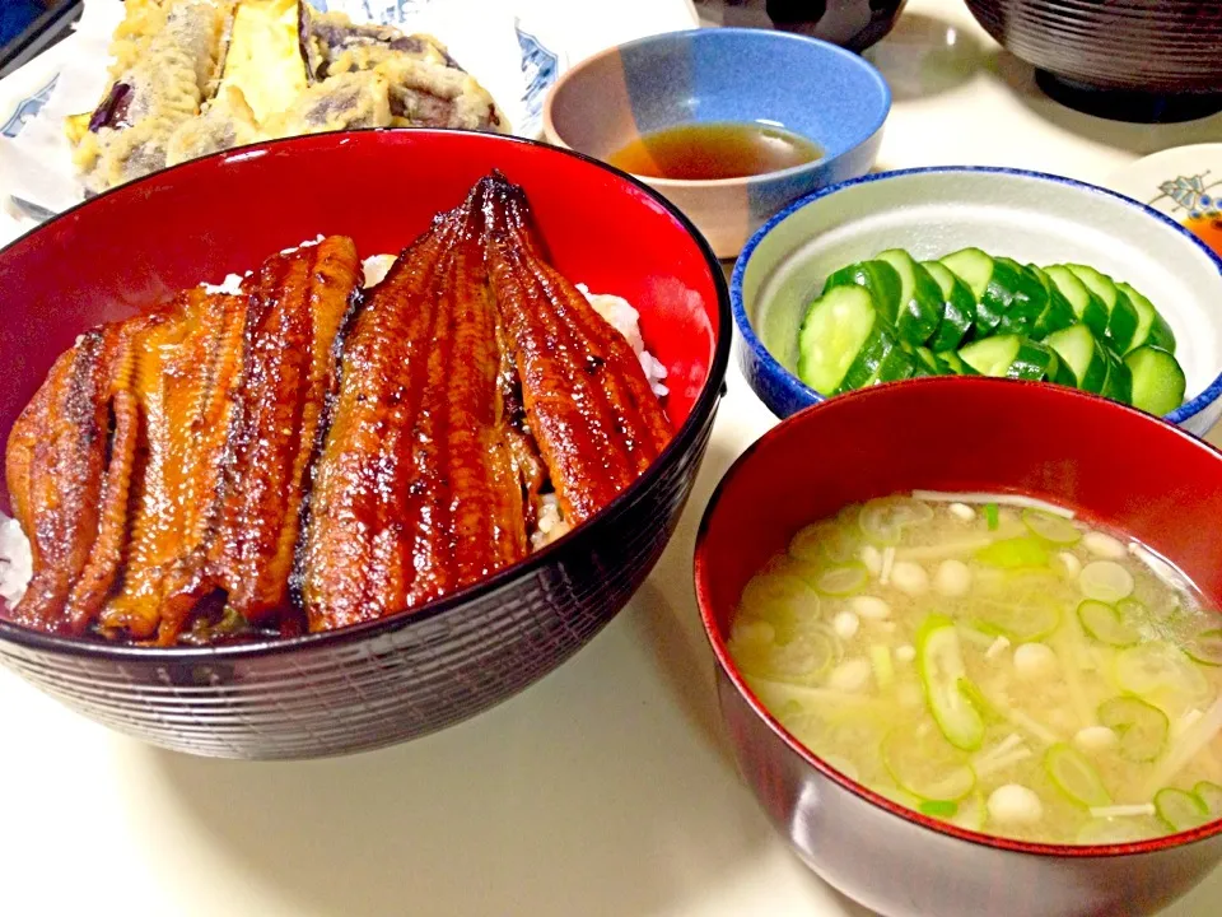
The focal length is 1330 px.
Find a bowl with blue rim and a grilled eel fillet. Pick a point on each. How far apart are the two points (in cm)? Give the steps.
Bowl with blue rim: at (724, 94), depth ≈ 47.7 cm
Grilled eel fillet: at (416, 441), depth ≈ 28.7 cm
Difference in the image plane ≈ 15.1 cm
Depth difference = 47.7 − 28.7 = 19.0 cm
Straight-line distance = √(difference in the image plane² + depth difference²) = √(15.1² + 19.0²) = 24.3 cm
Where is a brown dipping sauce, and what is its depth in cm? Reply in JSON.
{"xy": [714, 152], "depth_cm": 45.8}
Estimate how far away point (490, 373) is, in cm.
30.9
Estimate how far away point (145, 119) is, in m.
0.437
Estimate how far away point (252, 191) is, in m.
0.345
